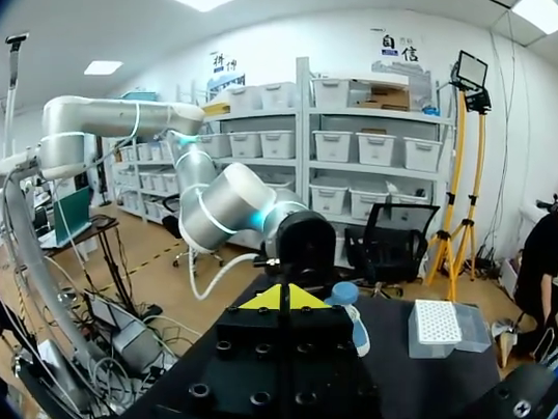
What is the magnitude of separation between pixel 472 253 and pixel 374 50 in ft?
6.85

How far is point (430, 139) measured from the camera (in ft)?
5.03

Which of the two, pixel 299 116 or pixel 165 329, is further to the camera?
pixel 299 116

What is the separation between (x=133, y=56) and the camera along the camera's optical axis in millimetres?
2182

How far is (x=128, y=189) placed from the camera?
3.15m

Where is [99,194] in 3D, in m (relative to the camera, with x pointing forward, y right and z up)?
(3.885, -4.281, 0.342)

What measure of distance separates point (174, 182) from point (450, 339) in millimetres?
2686

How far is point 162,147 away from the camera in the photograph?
2.36 meters

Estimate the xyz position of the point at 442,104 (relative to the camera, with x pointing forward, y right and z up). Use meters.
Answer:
(1.407, 1.480, 0.962)

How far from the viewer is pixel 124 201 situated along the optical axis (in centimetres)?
332.6

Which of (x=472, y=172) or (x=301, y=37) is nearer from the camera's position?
(x=472, y=172)

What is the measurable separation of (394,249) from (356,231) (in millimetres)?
340

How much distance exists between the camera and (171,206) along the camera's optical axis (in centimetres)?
241.8

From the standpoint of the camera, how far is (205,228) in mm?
364

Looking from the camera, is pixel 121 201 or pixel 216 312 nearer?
pixel 216 312

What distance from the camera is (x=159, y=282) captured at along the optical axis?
1.70 metres

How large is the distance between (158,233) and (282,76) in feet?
8.20

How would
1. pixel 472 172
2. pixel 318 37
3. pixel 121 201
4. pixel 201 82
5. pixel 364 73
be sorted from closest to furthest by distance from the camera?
pixel 364 73
pixel 472 172
pixel 318 37
pixel 201 82
pixel 121 201

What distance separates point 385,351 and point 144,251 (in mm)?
2596

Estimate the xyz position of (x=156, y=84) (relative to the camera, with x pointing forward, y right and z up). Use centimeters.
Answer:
(277.4, -205.9, 205.7)

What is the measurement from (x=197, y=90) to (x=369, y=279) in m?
2.74

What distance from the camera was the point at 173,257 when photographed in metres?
2.11

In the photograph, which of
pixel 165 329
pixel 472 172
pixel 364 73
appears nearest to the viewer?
pixel 165 329
